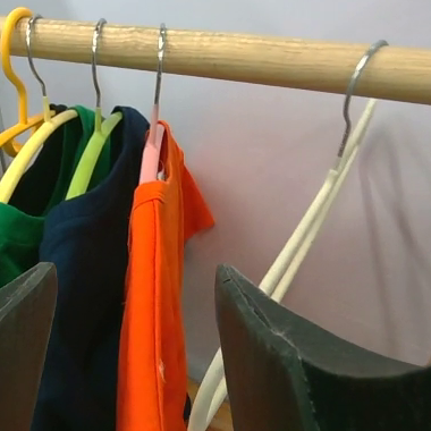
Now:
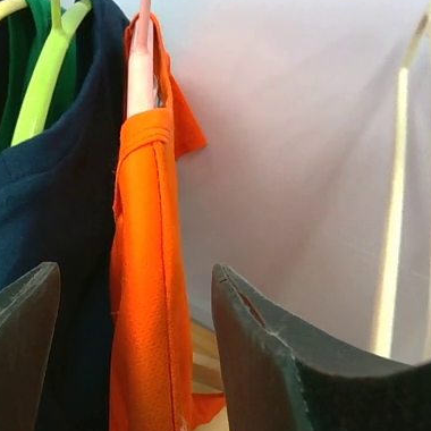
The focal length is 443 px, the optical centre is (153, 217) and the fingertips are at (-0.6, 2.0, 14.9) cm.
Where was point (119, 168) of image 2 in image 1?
[131, 216]
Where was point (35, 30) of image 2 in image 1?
[82, 132]
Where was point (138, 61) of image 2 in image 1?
[148, 151]
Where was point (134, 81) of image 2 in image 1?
[145, 163]
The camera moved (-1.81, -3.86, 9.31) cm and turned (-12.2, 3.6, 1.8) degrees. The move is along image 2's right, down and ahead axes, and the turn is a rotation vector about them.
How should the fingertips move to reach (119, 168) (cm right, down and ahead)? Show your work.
Match in image 1: (131, 216)
Lens distortion: small
Corrected for the turn = (131, 216) rotated by (12.2, -3.6, -1.8) degrees = (100, 121)
Parallax in y = 121 - 168 = -47 px
Pixels from centre = 121 - 217 = -96 px
Depth = (focal length * move down - pixels from centre * move ahead) / parallax = (443 * (-3.86) - (-96) * 9.31) / (-47) = (-1709.98 - (-893.76)) / (-47) = -816.22 / (-47) = 17.4 cm
Right of the camera = (x - centre x) * depth / focal length = (119 - 153) * 17.4 / 443 = -1.3 cm
Down from the camera = (y - centre y) * depth / focal length = (168 - 217) * 17.4 / 443 = -1.9 cm
From the fingertips = (right, down, depth) - fingertips = (-1.3, -1.9, 17.4) - (-0.6, 2.0, 14.9) = (-0.7, -3.9, 2.5) cm
Between the fingers? no
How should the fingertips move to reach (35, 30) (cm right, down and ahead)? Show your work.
Match in image 1: (82, 132)
Lens distortion: small
Corrected for the turn = (82, 132) rotated by (12.2, -3.6, -1.8) degrees = (43, 30)
Parallax in x = 43 - 35 = 8 px, too small to triangulate
Depth by eye ≈ 28.9 cm
Right of the camera = (x - centre x) * depth / focal length = (35 - 153) * 28.9 / 443 = -7.7 cm
Down from the camera = (y - centre y) * depth / focal length = (30 - 217) * 28.9 / 443 = -12.2 cm
From the fingertips = (right, down, depth) - fingertips = (-7.7, -12.2, 28.9) - (-0.6, 2.0, 14.9) = (-7.1, -14.2, 14.0) cm
Between the fingers? no
